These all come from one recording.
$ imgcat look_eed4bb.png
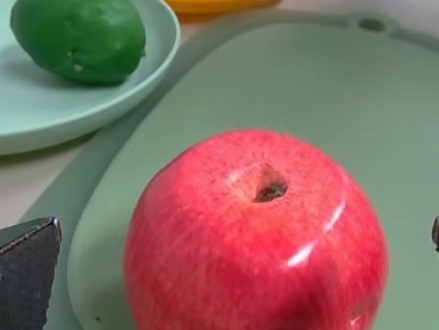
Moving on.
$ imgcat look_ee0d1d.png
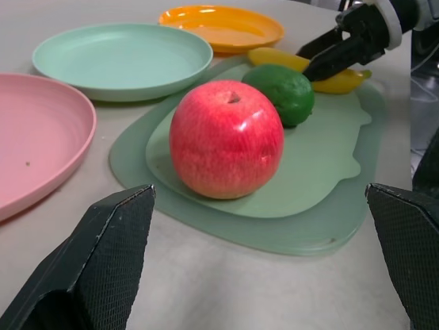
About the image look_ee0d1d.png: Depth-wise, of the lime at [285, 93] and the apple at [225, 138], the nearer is the apple.
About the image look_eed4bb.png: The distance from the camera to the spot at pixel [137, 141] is 26.4 centimeters.
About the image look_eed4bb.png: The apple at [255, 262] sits 13.2 centimeters from the camera.
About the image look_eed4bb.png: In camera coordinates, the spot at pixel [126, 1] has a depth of 29.9 centimeters.
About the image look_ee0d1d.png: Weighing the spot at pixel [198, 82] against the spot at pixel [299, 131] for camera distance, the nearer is the spot at pixel [299, 131].
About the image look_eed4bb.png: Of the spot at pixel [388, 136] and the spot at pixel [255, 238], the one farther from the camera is the spot at pixel [388, 136].
